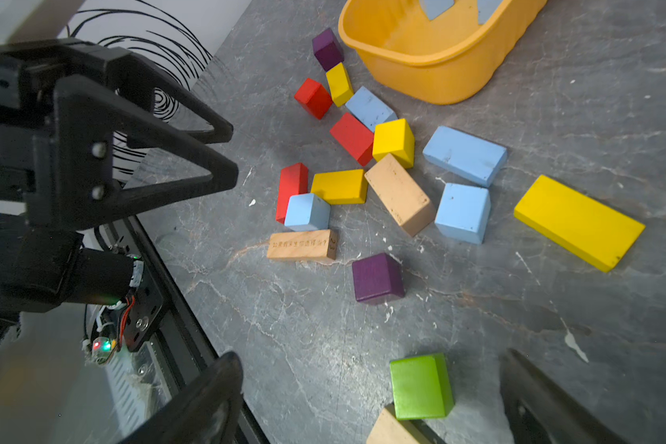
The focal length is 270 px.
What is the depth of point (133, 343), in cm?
31.8
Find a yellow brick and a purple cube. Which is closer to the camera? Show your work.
Yellow brick: pixel (598, 233), depth ≈ 15.8 cm
Purple cube: pixel (376, 271), depth ≈ 19.5 cm
Comparison: 15.8 < 19.5
Closer to the camera: yellow brick
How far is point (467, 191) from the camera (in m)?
0.186
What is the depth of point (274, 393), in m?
0.230
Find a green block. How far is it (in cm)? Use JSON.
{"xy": [424, 399], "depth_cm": 15.4}
